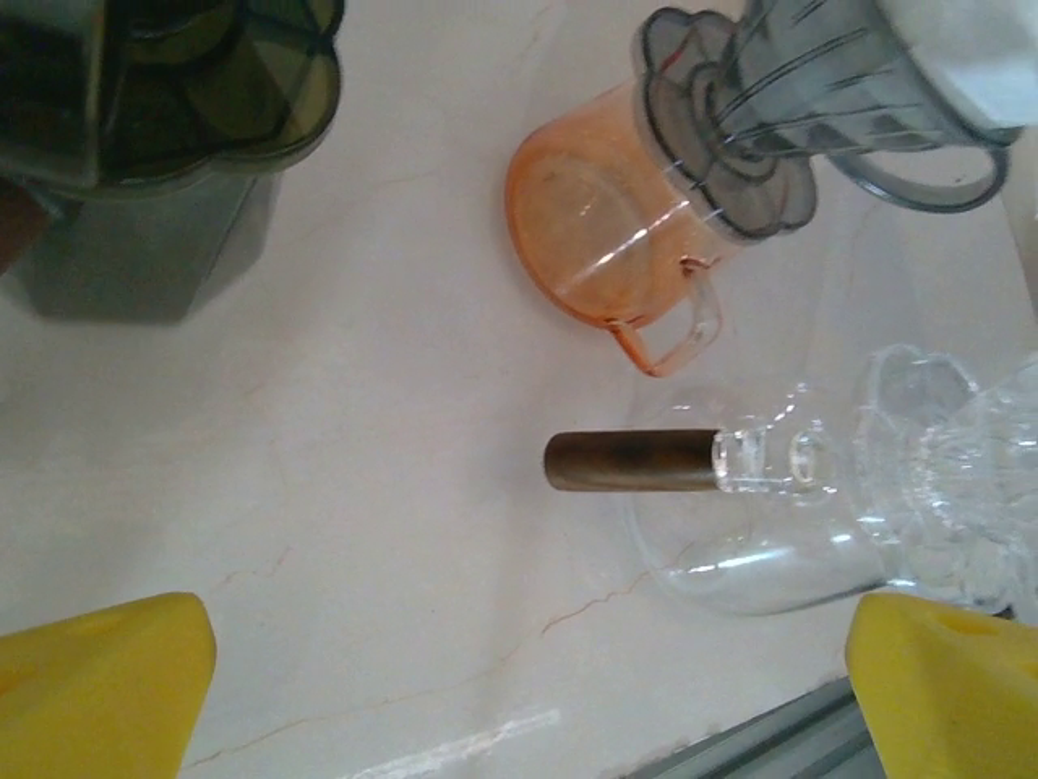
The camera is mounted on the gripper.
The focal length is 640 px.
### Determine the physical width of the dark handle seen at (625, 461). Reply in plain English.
roughly 2.0 centimeters

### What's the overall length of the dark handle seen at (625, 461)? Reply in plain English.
I make the dark handle seen at (625, 461) about 5.9 centimeters.

